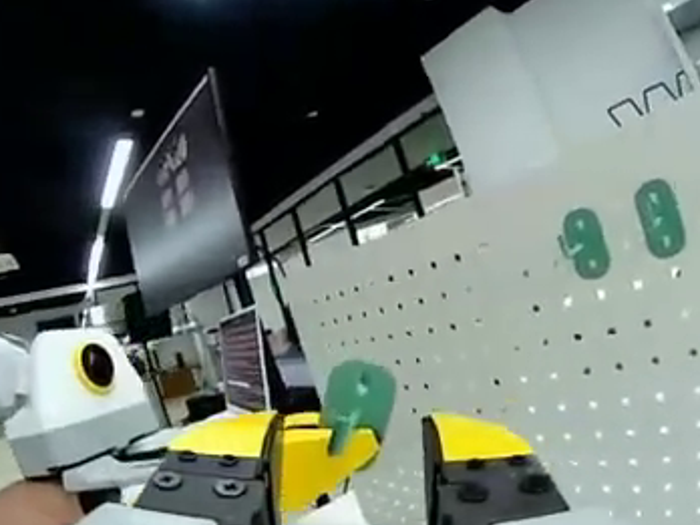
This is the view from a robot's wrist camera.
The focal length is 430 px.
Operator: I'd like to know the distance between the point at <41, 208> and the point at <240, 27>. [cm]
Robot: approximately 292.1 cm
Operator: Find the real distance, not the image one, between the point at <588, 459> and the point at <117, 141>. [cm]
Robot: approximately 329.3 cm
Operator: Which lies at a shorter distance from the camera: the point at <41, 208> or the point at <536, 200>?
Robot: the point at <536, 200>
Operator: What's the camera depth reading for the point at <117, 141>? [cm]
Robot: approximately 273.8 cm
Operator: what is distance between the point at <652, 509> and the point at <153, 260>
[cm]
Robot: approximately 102.3 cm
